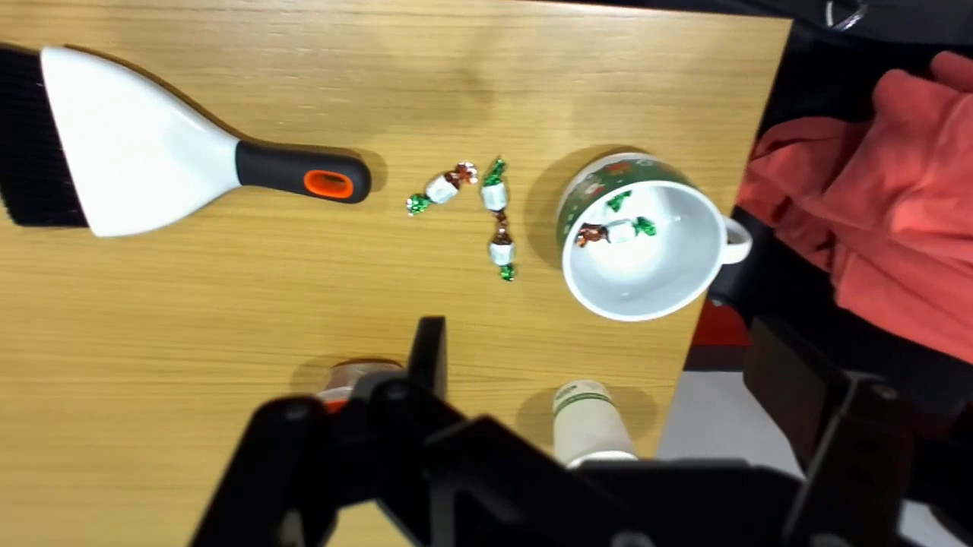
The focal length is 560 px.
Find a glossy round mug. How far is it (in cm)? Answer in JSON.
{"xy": [646, 277], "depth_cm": 47.5}
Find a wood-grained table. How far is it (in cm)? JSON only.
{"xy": [189, 318], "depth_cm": 52.5}
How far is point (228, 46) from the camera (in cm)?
40.0
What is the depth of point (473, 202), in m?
0.471
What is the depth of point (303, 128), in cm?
43.4
